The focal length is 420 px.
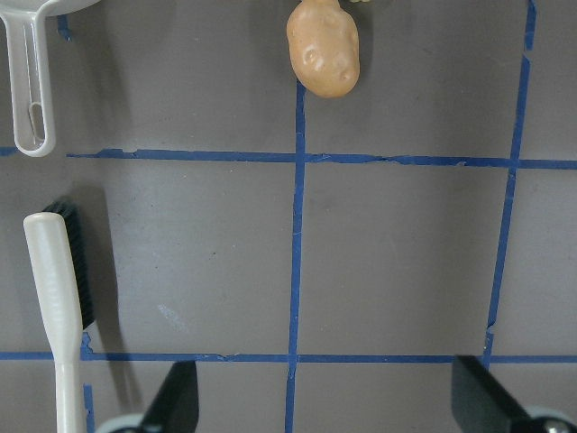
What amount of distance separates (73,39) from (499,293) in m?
0.54

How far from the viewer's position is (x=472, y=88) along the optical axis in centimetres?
44.5

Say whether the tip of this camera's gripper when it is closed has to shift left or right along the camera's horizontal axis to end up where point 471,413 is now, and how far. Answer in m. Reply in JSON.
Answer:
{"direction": "right", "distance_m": 0.044}

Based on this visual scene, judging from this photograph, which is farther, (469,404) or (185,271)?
(185,271)

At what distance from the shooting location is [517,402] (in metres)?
0.11

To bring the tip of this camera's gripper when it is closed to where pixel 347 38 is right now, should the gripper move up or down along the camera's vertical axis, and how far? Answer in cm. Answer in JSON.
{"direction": "up", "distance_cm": 22.0}

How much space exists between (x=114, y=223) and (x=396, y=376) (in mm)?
377

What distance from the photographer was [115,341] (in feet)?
1.61

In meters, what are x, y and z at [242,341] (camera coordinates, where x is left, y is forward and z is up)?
(0.057, 0.496, -0.148)

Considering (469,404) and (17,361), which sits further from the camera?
(17,361)

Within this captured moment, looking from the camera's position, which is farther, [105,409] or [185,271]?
[105,409]

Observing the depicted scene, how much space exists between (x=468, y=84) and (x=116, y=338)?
1.592ft

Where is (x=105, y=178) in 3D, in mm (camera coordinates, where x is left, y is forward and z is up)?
(199, 452, 41)

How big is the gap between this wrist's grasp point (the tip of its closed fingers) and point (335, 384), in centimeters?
38.3

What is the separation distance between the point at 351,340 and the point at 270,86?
12.01 inches

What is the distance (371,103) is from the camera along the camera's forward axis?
1.458 feet

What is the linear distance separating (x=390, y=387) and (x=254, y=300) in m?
0.20

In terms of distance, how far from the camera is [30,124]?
14.53 inches

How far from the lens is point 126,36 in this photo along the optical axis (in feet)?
1.39

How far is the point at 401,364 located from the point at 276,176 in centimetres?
27.4

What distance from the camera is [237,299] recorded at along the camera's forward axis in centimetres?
48.5

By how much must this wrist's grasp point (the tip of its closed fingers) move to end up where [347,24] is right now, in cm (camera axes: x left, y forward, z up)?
(-4.0, 22.3, 23.3)

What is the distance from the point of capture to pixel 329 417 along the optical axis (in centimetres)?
52.0

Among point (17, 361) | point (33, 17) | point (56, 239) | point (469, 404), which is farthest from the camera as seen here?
point (17, 361)

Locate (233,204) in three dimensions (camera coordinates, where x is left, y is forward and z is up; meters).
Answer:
(0.062, 0.462, 0.013)

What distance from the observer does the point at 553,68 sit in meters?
0.44

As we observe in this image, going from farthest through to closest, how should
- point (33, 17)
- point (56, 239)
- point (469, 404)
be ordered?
point (56, 239) → point (33, 17) → point (469, 404)
